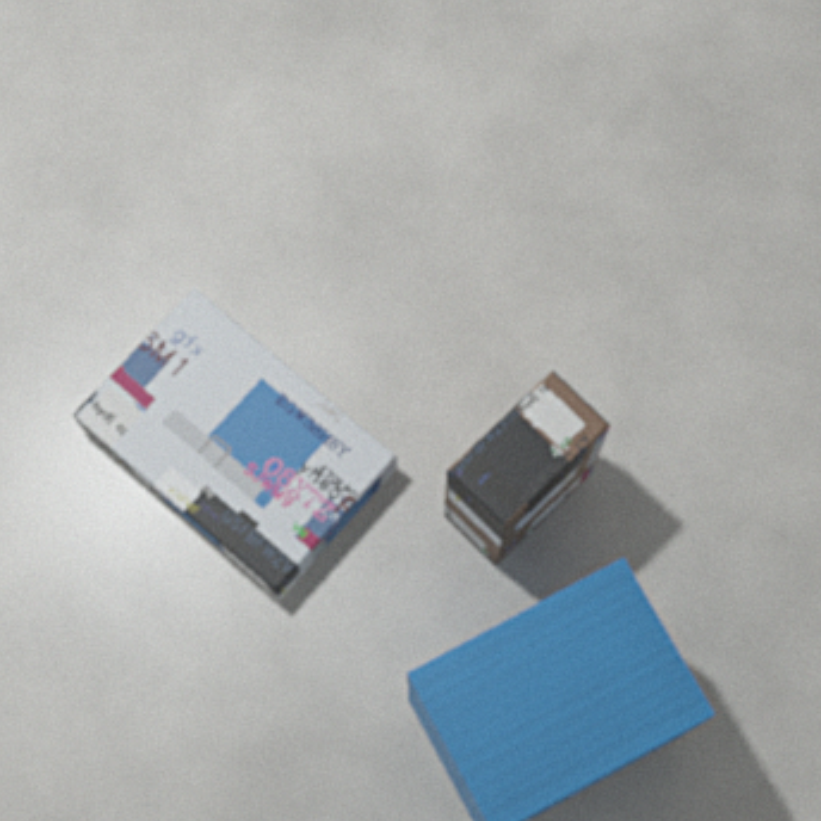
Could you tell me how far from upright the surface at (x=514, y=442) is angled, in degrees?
90°

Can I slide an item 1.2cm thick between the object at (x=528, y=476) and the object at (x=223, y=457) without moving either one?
yep

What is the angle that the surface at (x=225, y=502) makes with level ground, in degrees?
0°

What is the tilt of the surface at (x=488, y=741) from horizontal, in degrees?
0°

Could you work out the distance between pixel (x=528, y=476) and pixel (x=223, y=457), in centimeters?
11.1cm

